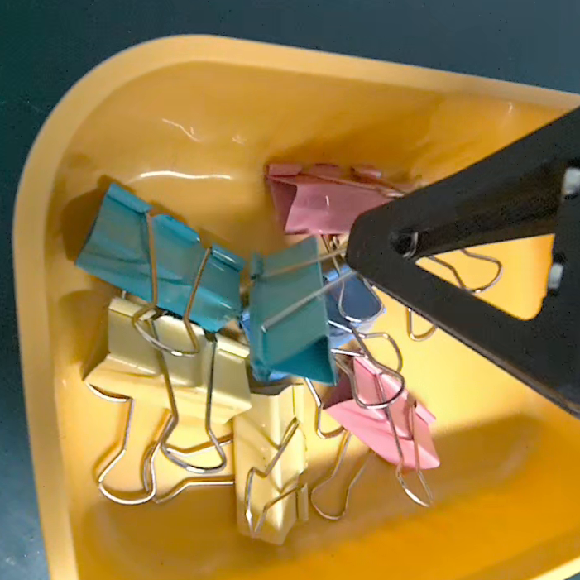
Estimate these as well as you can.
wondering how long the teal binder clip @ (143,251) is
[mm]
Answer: It's 50 millimeters long.
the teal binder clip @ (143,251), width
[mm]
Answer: Somewhere near 27 millimeters.
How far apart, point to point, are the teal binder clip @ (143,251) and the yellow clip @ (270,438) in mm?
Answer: Looks like 71 millimeters.
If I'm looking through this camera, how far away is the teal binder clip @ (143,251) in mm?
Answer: Close to 175 millimeters.
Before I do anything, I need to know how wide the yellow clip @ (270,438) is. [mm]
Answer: About 26 millimeters, judging by the image.
